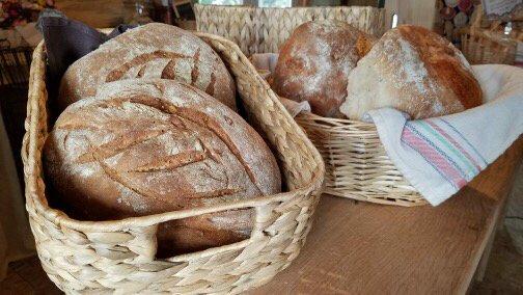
[request] How far into the scene is the round bread loaf at pixel (160, 160), counting from the camera?
[a] 844 millimeters
[b] 573 millimeters
[c] 1829 millimeters
[d] 1242 millimeters
[reply] [b]
[request] How distant is the dark cloth in basket at pixel (69, 43) from the round bread loaf at pixel (160, 160)?
[a] 158 millimeters
[b] 322 millimeters
[c] 653 millimeters
[d] 1328 millimeters
[reply] [b]
[request] The dark cloth in basket at pixel (69, 43) — depth?
[a] 3028 millimeters
[b] 1228 millimeters
[c] 1928 millimeters
[d] 782 millimeters
[reply] [d]
[request] What's the distance between point (318, 47) and point (321, 102)?
[a] 332 millimeters
[b] 94 millimeters
[c] 624 millimeters
[d] 177 millimeters
[reply] [b]
[request] Estimate how far from the lens point (321, 102) is.
[a] 846 millimeters
[b] 598 millimeters
[reply] [a]
[request] How far back from the lens is point (318, 47)?
[a] 865 millimeters
[b] 1880 millimeters
[reply] [a]
